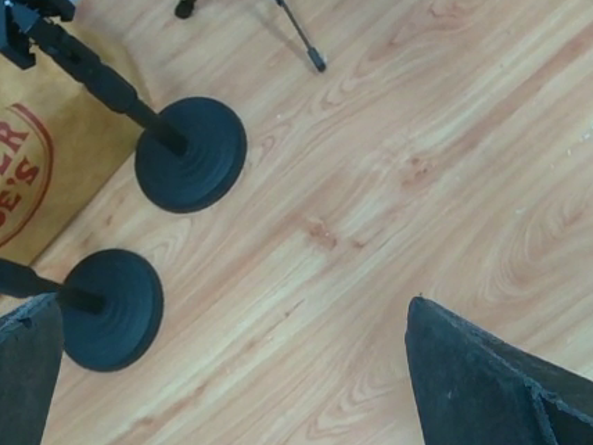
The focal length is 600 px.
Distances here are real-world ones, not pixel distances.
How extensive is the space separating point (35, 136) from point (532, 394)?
0.462 metres

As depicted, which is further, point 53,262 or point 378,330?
point 53,262

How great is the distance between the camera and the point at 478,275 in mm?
434

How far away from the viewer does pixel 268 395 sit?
45.5 cm

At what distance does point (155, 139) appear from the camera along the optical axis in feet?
1.625

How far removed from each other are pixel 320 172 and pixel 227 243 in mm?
98

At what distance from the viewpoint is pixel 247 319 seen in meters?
0.479

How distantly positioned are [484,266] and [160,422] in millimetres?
279

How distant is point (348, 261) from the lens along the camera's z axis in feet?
1.531

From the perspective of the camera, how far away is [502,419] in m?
0.099

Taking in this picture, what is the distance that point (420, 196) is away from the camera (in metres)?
0.465

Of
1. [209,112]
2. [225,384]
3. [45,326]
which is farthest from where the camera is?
[209,112]

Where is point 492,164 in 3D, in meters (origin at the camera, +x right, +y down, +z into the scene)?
(0.142, -0.042, 0.454)

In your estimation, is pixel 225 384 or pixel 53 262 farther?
pixel 53 262

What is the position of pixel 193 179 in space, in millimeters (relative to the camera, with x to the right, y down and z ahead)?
(-91, -37, 517)

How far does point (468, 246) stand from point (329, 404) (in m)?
0.152

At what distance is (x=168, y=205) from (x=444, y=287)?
24.2 cm

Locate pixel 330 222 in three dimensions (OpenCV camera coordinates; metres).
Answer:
(0.026, 0.000, 0.482)

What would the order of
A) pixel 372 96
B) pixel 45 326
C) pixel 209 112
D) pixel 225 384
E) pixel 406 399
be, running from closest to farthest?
pixel 45 326 < pixel 406 399 < pixel 225 384 < pixel 372 96 < pixel 209 112

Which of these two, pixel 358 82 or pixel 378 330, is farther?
pixel 358 82

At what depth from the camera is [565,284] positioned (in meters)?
0.414

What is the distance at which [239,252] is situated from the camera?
0.500 m

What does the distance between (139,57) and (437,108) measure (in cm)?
30.7
